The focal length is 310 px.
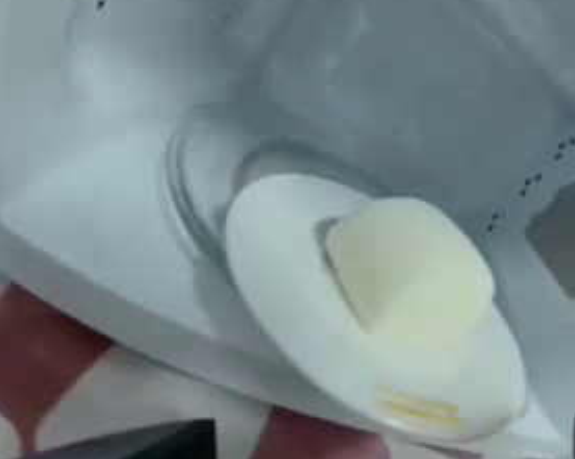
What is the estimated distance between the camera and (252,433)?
0.131m

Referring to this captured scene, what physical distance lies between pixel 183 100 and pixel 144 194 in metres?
0.089

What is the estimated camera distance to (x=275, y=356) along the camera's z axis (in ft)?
0.385

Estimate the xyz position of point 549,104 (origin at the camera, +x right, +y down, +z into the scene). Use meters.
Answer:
(0.260, -0.144, 0.244)

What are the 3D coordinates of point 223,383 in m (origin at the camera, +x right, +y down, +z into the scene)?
(-0.030, 0.063, 0.128)

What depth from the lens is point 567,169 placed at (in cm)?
22.2

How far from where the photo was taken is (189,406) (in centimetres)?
13.3

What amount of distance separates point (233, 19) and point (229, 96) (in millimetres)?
64

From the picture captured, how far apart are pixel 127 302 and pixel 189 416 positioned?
57 millimetres

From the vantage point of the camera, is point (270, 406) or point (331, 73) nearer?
point (270, 406)

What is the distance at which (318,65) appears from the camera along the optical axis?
0.958 ft

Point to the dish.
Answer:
[283,283]

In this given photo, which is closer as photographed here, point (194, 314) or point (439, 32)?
point (194, 314)

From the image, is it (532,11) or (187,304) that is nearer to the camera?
(187,304)

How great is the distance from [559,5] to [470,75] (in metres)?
0.122

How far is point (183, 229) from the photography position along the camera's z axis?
143 mm

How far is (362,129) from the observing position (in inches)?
12.24

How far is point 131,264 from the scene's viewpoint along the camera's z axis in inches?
4.79
